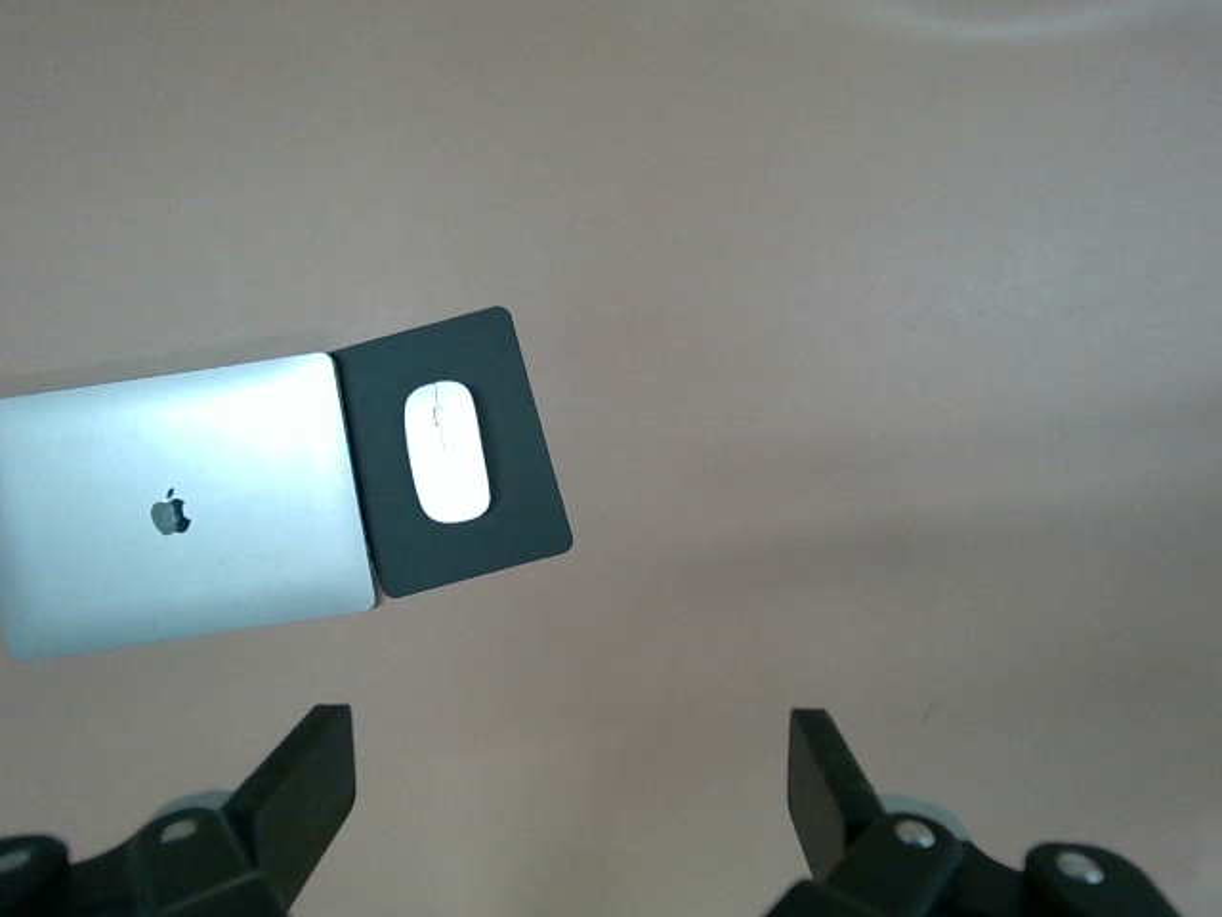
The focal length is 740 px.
**Question:** Which side of the shut silver laptop, right or left in the image, would need padding to protect it from a sideways knock against the white oval mouse?
A. left B. right
**Answer:** B

**Question:** Imagine showing someone this image flipped left-to-right; which object would they see farther right, the shut silver laptop or the white oval mouse?
A. the white oval mouse B. the shut silver laptop
**Answer:** B

